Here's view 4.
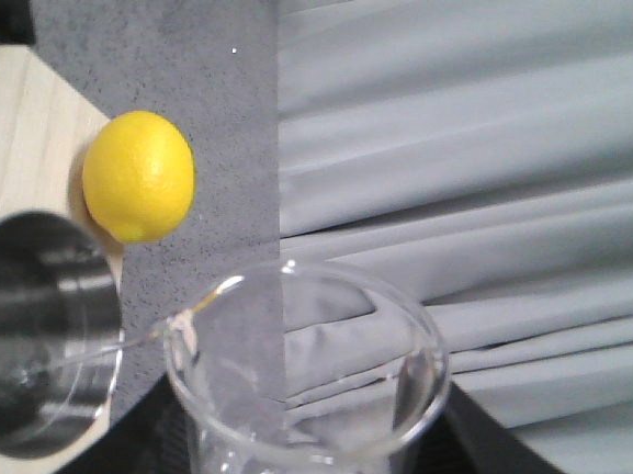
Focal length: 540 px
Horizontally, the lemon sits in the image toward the left.
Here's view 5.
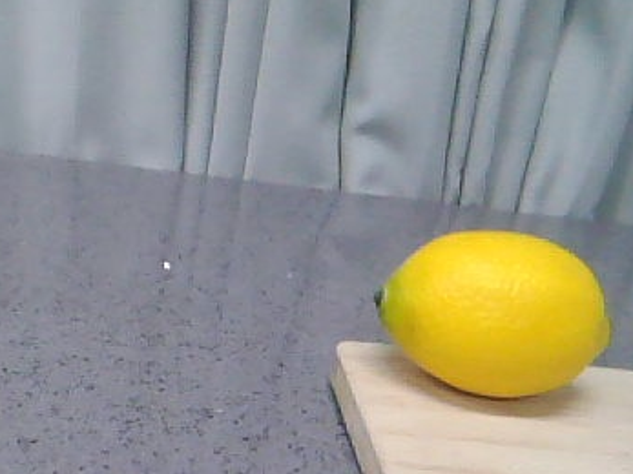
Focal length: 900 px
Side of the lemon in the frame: right.
